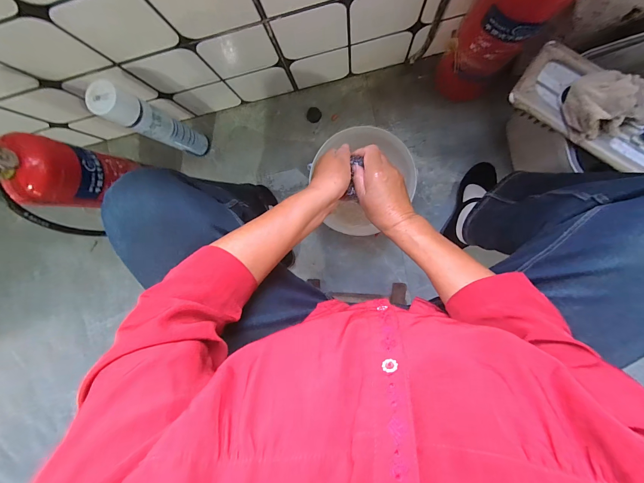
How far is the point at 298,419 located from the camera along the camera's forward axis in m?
0.204

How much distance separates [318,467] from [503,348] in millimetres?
166

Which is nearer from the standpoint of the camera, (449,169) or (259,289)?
(259,289)

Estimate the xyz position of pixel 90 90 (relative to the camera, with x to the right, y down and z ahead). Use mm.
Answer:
(-410, -268, 526)

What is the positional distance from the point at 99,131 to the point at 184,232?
0.751m

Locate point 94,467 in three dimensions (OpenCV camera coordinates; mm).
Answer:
(-131, 130, 171)

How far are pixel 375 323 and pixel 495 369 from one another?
9.9 centimetres

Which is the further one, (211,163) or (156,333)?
(211,163)

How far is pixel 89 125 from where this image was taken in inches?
32.19

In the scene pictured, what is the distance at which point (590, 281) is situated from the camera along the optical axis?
1.096ft

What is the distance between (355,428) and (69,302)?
120.0cm

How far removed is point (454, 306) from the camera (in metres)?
0.382

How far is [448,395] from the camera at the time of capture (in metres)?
0.209

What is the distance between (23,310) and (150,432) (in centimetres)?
112.9

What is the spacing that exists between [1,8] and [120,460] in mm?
598

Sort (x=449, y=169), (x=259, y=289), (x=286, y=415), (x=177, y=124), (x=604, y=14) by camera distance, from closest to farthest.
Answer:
(x=286, y=415), (x=259, y=289), (x=604, y=14), (x=177, y=124), (x=449, y=169)

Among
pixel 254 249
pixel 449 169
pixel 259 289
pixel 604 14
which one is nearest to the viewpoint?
pixel 254 249

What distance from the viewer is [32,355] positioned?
105.4cm

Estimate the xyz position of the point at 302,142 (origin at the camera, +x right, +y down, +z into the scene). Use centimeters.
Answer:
(-5.7, -28.5, 85.4)

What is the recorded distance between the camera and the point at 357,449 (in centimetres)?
18.2

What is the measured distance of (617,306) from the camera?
31.9 cm

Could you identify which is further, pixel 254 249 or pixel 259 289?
pixel 259 289

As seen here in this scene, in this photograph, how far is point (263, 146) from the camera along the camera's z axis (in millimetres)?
862
